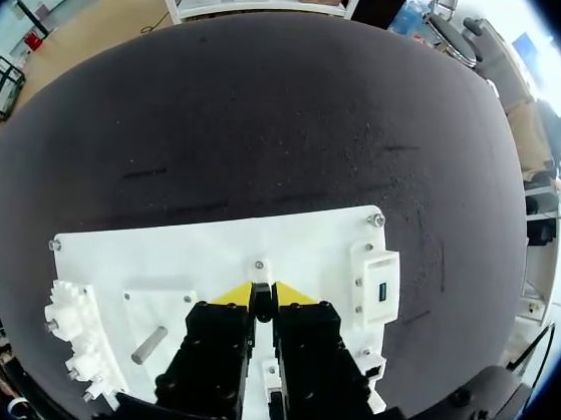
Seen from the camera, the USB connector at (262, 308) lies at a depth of 3.7 inches.
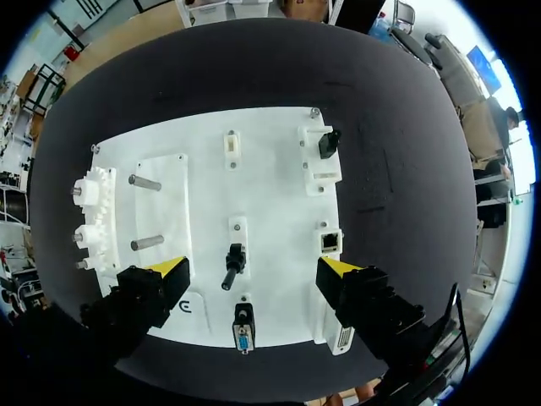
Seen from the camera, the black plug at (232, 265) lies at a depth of 4.4 inches.
